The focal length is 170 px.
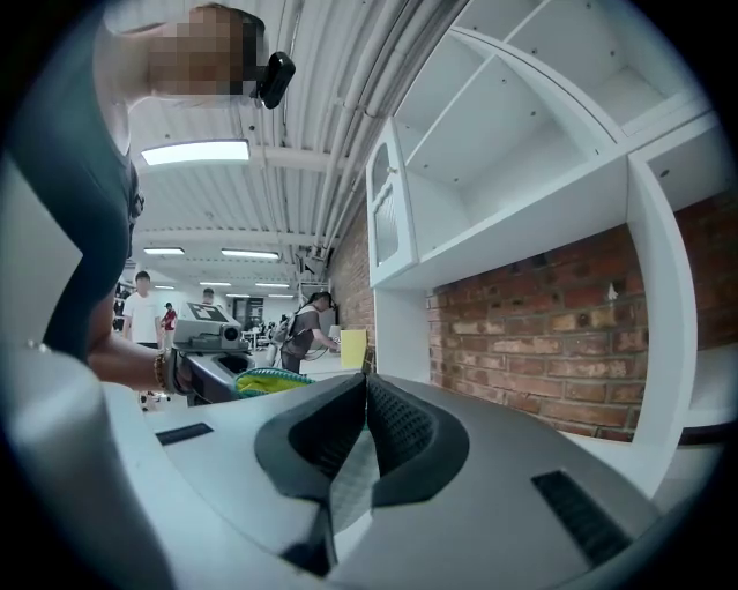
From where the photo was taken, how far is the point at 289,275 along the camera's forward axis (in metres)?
3.896

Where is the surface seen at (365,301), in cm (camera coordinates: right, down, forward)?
(-3.4, 6.7, 167.1)

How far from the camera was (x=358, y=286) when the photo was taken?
1.875m

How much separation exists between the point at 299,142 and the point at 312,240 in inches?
82.21

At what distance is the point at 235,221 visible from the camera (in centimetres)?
253.4

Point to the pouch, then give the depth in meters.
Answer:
[271, 379], 0.119 meters

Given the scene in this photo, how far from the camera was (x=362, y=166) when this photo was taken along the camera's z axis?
55.76 inches

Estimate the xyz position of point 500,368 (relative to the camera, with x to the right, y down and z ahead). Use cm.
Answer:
(42.4, 24.0, 46.0)

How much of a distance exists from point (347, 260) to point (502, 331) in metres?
2.149

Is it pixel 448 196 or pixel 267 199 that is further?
pixel 267 199

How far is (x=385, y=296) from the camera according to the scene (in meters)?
0.674

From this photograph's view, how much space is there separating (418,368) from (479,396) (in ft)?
0.856

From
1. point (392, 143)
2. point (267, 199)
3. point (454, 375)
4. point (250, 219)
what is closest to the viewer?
point (392, 143)

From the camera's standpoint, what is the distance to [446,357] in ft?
2.282

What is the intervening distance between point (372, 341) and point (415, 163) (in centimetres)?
132.7

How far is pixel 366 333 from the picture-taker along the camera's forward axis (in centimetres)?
158.7

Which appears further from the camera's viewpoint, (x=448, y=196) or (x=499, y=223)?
(x=448, y=196)

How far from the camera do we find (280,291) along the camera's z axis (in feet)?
12.743
